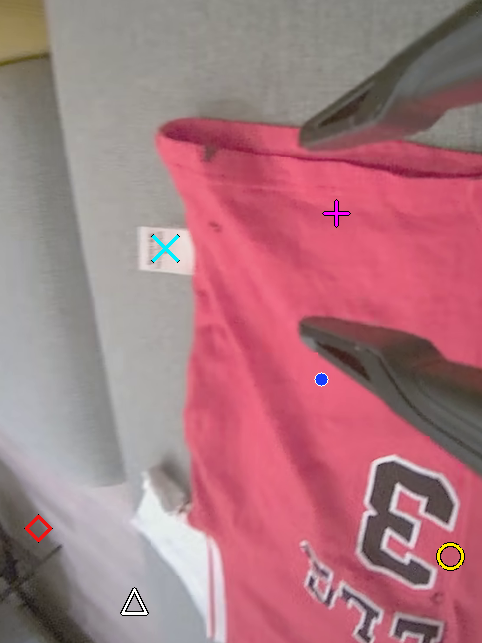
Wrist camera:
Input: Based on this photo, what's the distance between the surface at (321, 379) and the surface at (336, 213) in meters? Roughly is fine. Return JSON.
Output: {"answer_m": 0.09}
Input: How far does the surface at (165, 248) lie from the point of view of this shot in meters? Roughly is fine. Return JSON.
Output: {"answer_m": 0.25}
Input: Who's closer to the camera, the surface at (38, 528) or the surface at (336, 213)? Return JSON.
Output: {"answer": "surface at (336, 213)"}
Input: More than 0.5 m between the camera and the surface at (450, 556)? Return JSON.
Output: {"answer": false}
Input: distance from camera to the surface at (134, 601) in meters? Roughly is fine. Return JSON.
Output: {"answer_m": 1.74}
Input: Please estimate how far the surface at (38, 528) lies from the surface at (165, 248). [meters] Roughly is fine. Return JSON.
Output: {"answer_m": 2.32}
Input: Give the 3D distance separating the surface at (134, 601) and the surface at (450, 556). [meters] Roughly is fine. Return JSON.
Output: {"answer_m": 1.81}
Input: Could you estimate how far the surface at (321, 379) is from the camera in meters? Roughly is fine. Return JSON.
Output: {"answer_m": 0.22}
